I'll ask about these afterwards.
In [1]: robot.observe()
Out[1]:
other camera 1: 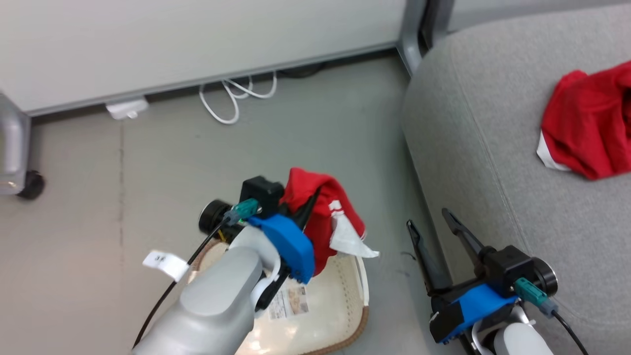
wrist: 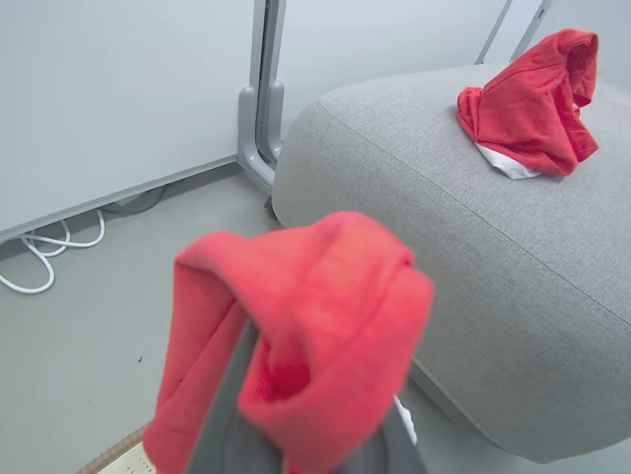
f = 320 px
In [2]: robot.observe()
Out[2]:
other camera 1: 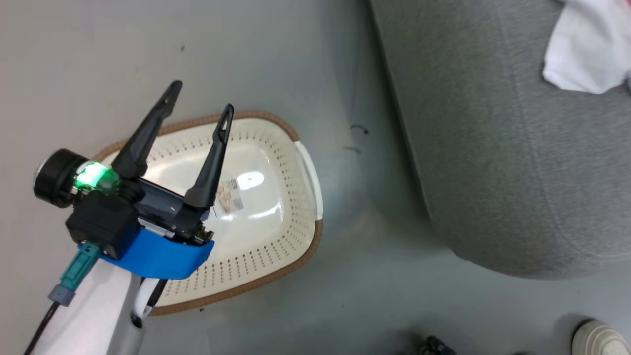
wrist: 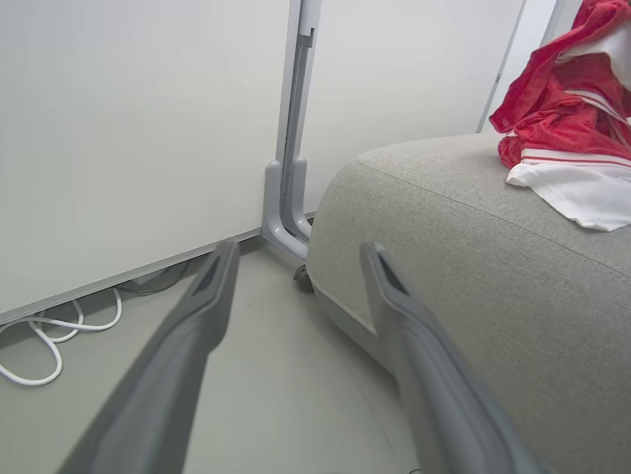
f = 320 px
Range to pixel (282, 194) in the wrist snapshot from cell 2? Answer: about 772 mm
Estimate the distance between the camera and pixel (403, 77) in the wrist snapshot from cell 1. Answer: about 547 mm
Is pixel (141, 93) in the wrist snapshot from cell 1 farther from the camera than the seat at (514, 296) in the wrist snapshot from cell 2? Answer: yes
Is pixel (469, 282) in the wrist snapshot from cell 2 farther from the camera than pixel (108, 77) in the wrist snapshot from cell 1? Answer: no
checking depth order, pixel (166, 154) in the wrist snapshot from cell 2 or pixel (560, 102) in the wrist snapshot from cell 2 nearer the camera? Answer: pixel (560, 102) in the wrist snapshot from cell 2
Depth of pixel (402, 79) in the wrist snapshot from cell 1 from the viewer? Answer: about 537 mm
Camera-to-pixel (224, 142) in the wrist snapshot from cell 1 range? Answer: about 720 mm
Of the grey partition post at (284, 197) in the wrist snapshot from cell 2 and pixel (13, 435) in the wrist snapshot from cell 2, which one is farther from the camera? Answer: the grey partition post at (284, 197) in the wrist snapshot from cell 2
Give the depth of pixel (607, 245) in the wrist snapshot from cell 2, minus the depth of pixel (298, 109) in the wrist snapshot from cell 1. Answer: -520 mm
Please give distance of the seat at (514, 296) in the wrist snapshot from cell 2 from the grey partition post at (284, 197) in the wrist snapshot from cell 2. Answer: about 555 mm
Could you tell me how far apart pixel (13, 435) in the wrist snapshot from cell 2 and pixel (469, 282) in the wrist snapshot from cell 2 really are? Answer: about 590 mm
